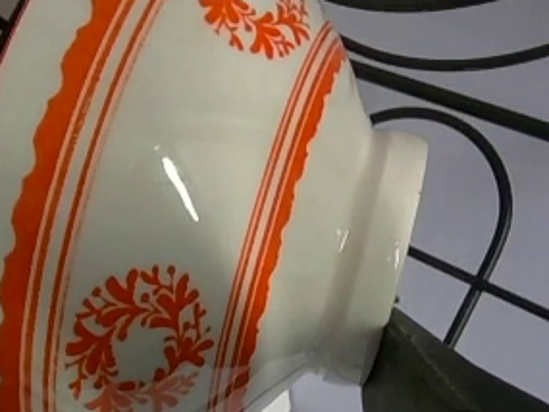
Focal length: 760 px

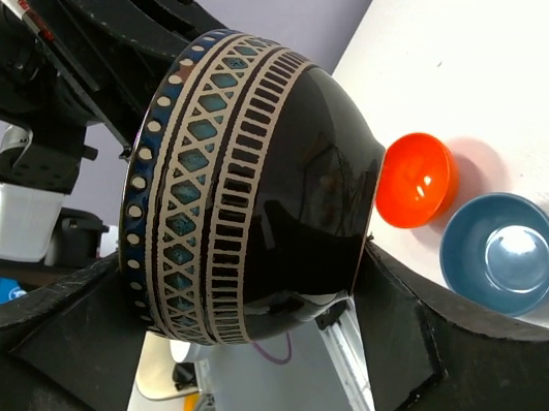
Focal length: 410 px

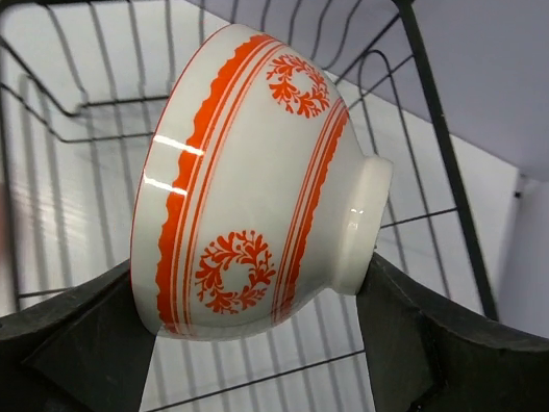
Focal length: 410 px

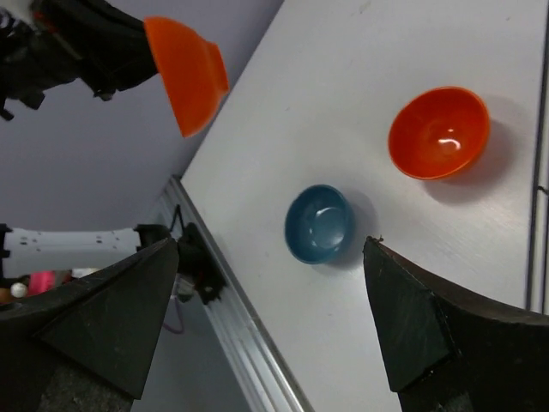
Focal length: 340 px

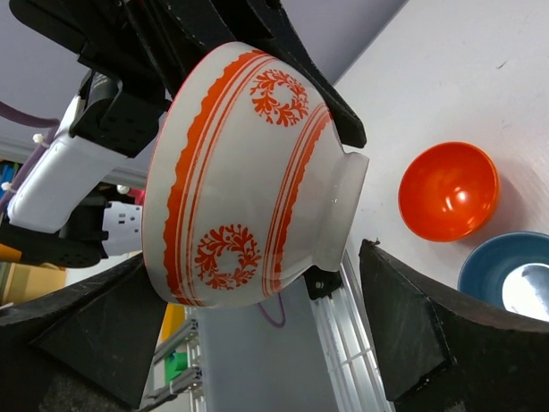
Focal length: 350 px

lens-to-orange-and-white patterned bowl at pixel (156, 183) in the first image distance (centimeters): 9.1
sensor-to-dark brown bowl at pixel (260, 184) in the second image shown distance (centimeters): 10.3
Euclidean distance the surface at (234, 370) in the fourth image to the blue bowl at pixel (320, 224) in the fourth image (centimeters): 29.9
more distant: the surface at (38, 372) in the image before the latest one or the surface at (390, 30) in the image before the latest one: surface at (390, 30) in the image before the latest one
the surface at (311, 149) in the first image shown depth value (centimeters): 10.6
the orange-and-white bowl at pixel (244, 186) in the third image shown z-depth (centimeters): 9.8
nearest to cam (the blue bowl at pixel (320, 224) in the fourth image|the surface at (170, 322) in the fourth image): blue bowl at pixel (320, 224) in the fourth image
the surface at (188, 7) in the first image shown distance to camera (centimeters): 9.7
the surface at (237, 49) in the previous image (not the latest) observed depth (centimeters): 81.2
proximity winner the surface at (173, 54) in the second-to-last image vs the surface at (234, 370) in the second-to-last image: surface at (173, 54) in the second-to-last image
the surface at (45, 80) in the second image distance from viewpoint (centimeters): 25.7
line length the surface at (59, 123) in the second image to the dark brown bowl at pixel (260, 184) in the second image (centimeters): 24.9
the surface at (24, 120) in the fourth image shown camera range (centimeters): 67.8
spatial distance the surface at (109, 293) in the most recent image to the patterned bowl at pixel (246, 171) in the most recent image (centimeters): 5.0
